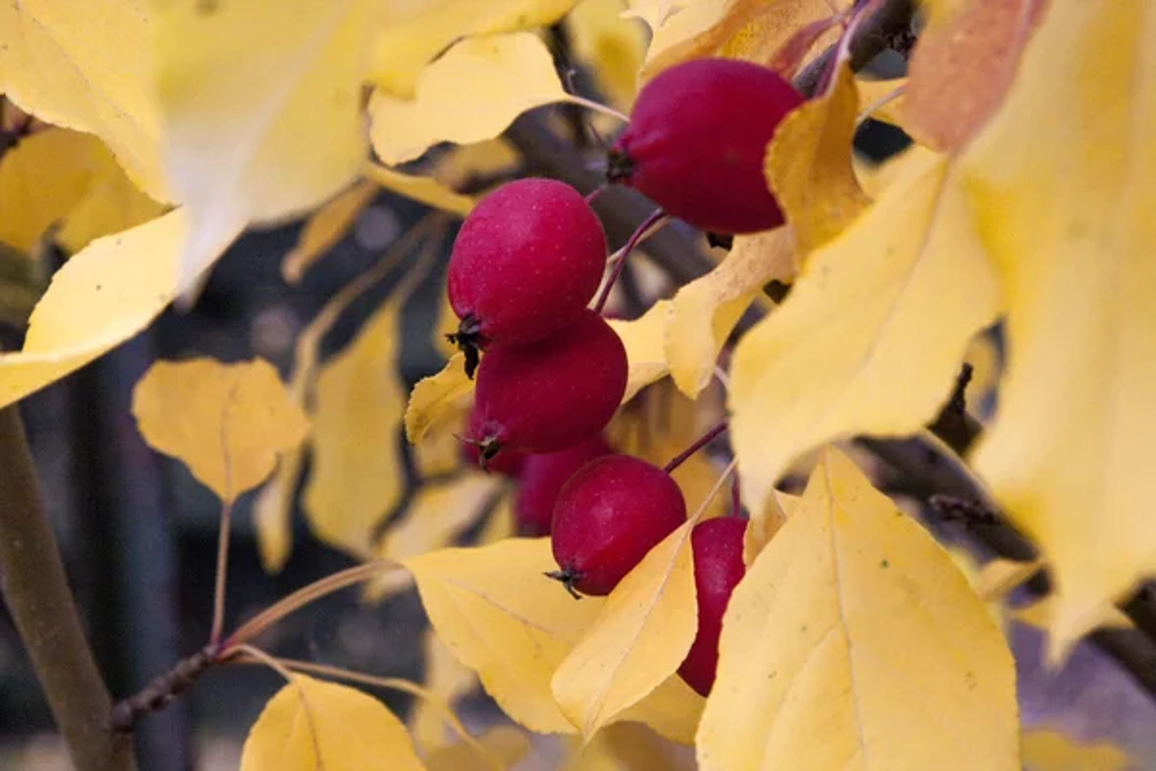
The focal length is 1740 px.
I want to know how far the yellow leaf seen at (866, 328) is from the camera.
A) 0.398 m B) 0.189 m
B
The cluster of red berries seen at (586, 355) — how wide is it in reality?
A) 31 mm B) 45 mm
B
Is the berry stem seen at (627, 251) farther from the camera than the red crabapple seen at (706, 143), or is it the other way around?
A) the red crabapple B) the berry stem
B
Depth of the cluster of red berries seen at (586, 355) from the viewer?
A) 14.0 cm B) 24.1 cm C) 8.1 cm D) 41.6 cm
B
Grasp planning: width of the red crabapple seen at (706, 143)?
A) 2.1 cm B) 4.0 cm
A
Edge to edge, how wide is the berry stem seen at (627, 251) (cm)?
0.1 cm.
